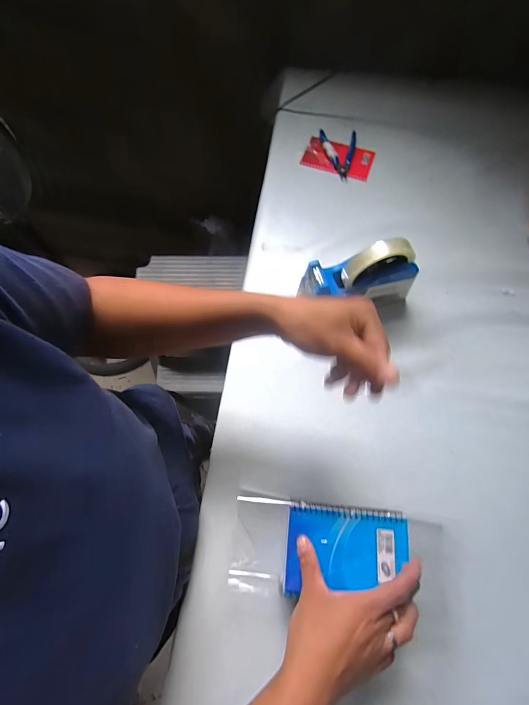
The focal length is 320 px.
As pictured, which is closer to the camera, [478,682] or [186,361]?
[478,682]

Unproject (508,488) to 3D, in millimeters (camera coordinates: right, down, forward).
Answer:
(326, 183, 439)

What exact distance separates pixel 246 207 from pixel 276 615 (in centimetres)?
104.5

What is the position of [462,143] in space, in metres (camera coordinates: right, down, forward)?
(0.372, -0.393, 0.616)

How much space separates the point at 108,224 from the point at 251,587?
3.999ft

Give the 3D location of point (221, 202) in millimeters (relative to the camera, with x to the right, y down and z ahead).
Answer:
(-148, -508, 1092)

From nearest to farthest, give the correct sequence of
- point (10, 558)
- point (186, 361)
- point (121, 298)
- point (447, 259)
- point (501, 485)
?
1. point (10, 558)
2. point (121, 298)
3. point (501, 485)
4. point (447, 259)
5. point (186, 361)

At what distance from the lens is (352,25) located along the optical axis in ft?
1.791

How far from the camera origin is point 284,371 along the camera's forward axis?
0.473 meters

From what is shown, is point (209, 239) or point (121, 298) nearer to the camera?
point (121, 298)

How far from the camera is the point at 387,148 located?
2.091 ft

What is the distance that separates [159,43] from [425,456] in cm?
78.5

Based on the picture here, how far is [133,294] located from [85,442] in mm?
156

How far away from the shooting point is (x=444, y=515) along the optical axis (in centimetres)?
41.2

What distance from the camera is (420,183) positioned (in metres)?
0.615

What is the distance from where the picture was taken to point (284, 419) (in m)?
0.455

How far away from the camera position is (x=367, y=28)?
0.560 metres

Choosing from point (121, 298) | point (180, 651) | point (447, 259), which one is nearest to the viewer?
point (121, 298)

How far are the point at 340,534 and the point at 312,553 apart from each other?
0.039 m

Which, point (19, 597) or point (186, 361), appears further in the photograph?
point (186, 361)

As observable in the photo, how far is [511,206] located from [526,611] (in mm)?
602

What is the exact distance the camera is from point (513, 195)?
573mm

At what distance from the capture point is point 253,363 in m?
0.477
